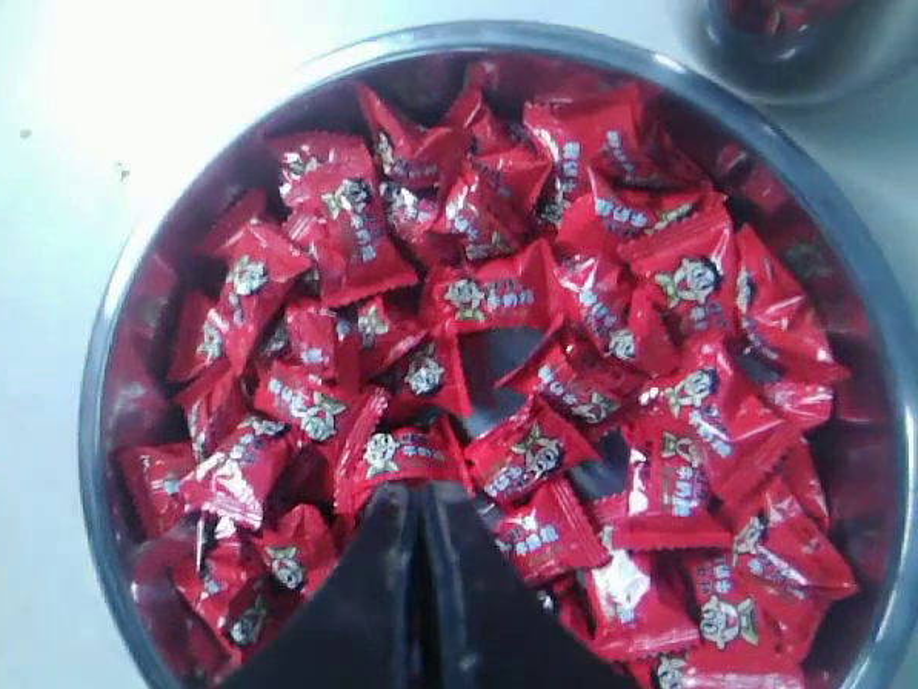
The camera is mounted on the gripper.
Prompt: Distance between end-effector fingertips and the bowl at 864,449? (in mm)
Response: 124

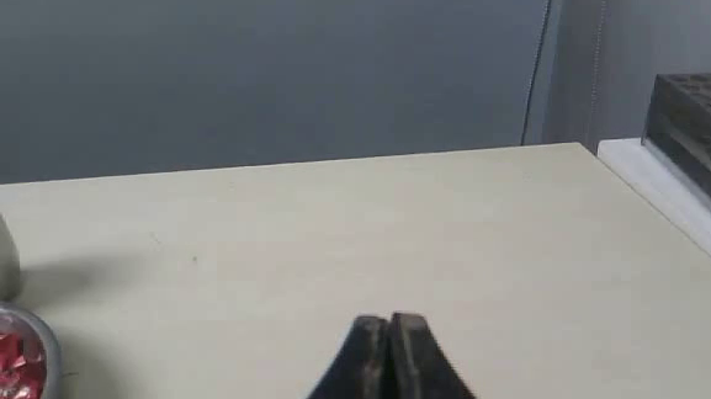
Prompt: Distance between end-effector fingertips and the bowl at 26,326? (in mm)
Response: 377

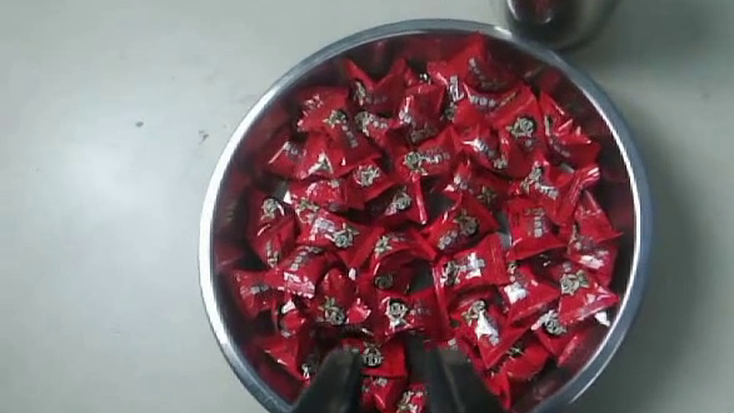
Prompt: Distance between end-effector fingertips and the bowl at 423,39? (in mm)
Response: 268

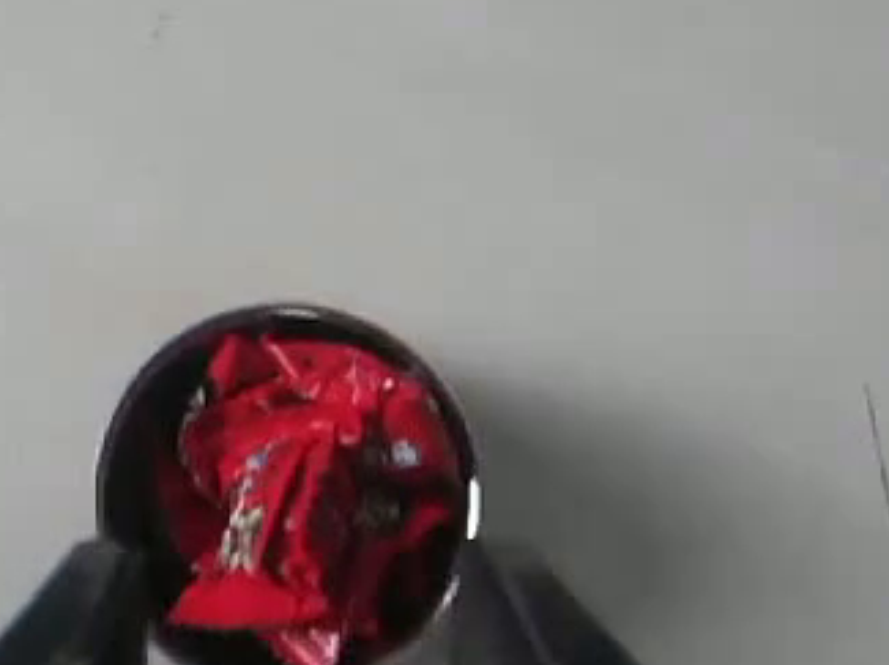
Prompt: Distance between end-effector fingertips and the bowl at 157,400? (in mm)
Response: 120

